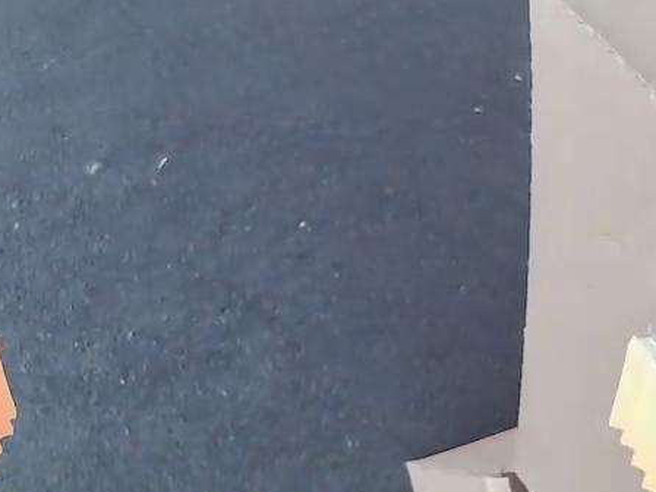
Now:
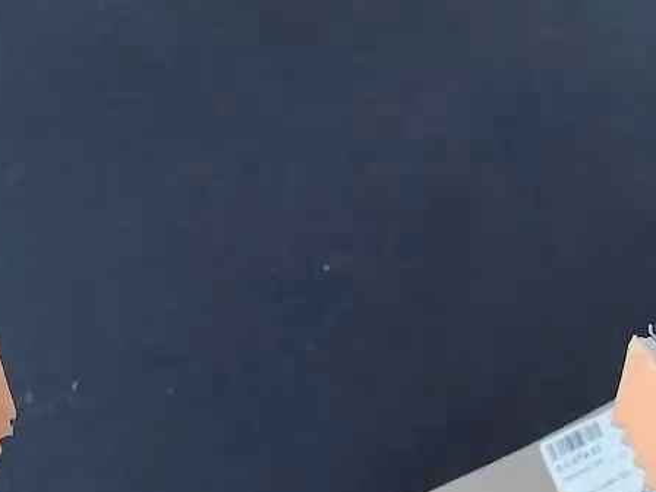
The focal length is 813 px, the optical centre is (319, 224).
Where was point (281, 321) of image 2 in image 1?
[454, 146]
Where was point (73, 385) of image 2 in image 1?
[164, 180]
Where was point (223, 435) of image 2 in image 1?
[358, 283]
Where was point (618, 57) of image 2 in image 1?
out of view
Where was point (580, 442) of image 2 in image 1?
out of view
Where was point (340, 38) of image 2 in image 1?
out of view
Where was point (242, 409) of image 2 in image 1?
[388, 252]
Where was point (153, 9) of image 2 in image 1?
out of view
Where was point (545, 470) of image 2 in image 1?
out of view
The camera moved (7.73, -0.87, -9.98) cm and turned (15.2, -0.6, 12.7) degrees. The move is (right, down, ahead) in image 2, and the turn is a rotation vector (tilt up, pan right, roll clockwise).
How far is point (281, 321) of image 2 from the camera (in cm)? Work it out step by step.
In image 1: (454, 146)
Lens distortion: small
Corrected for the turn = (454, 146) rotated by (-15.2, 0.6, -12.7) degrees = (467, 332)
Parallax in x = 467 - 281 = 186 px
Pixels from centre = 467 - 319 = 148 px
Depth = (focal length * move right - pixels from centre * move ahead) / parallax = (813 * 7.73 - 148 * (-9.98)) / 186 = (6284.49 - (-1477.04)) / 186 = 7761.53 / 186 = 41.7 cm
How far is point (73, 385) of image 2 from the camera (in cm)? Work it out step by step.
In image 1: (164, 180)
Lens distortion: too large to triangulate
Estimated depth ~ 38.8 cm
